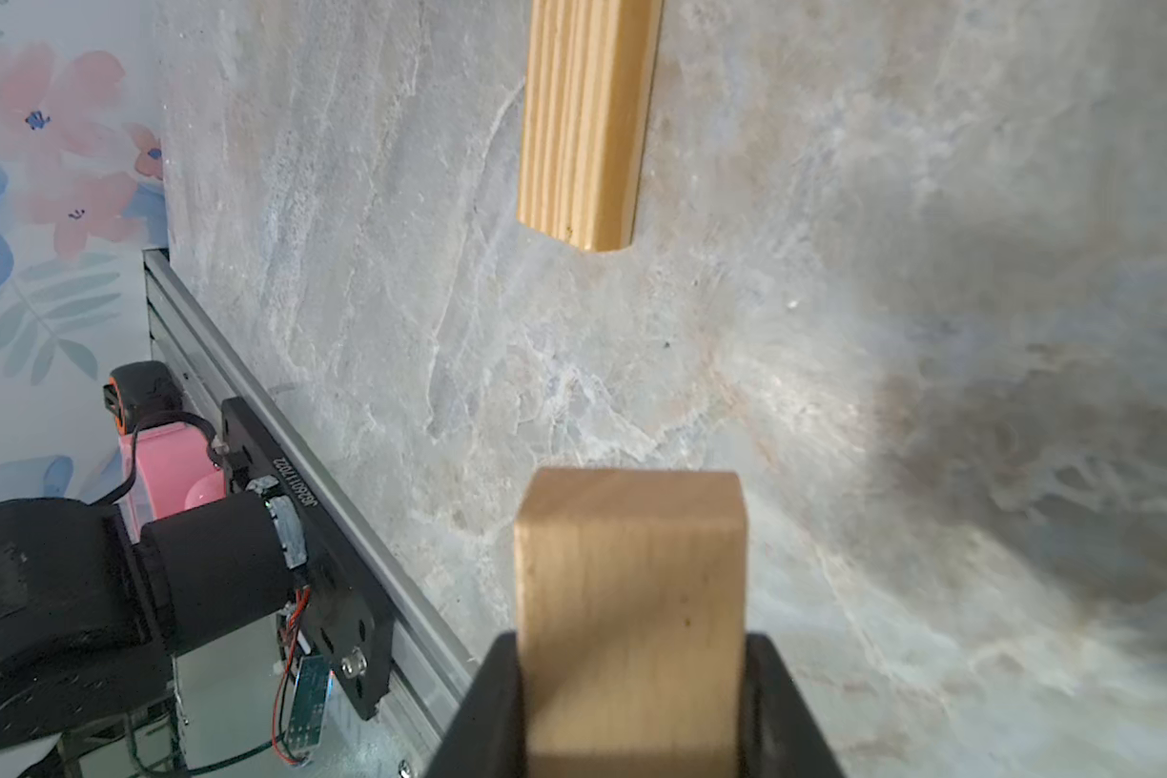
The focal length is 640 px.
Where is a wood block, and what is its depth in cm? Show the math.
Location: (628, 541)
Edge pixels: (521, 673), (741, 673)
Size in the image = 741 - 521 = 220 px
Physical size: about 2.9 cm
Depth = focal length * physical size / size in the image = 640 * 2.9 / 220 = 8.4 cm
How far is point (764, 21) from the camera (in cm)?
13.1
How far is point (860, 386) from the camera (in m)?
0.13
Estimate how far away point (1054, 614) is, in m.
0.11
